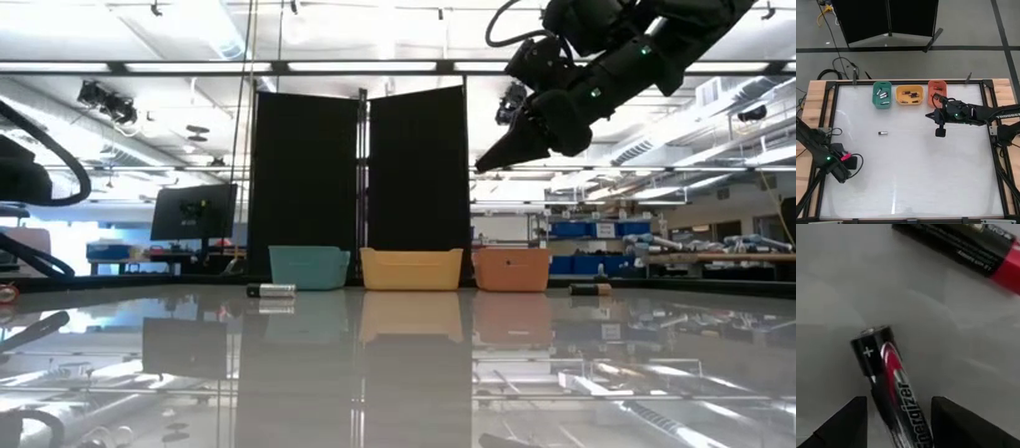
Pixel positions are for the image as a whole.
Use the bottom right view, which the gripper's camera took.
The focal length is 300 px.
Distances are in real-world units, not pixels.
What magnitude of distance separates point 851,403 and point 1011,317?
0.206ft

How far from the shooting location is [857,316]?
105 mm

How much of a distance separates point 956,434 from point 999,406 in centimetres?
4.1

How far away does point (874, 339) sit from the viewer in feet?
0.308

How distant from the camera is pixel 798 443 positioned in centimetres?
11.1

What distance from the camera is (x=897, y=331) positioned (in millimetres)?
107

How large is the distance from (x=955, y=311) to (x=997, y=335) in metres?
0.017

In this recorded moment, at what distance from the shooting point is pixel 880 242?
10.2 centimetres

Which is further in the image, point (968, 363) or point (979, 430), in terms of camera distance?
point (968, 363)

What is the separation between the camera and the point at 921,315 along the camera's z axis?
107 millimetres

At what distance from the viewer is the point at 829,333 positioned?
0.347ft

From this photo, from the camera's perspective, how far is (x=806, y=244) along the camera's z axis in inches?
3.94

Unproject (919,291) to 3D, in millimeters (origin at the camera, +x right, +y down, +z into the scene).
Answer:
(4, -15, 106)

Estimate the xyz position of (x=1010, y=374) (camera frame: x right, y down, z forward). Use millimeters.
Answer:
(37, 14, 113)

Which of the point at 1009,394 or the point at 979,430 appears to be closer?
the point at 979,430

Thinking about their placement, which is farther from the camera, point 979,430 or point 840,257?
point 840,257

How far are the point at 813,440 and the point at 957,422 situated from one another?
0.039m

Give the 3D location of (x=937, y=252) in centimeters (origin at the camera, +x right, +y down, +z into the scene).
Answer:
(0.8, -2.5, 9.4)

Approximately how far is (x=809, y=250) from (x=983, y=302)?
62mm

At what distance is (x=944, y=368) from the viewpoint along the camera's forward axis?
111 mm
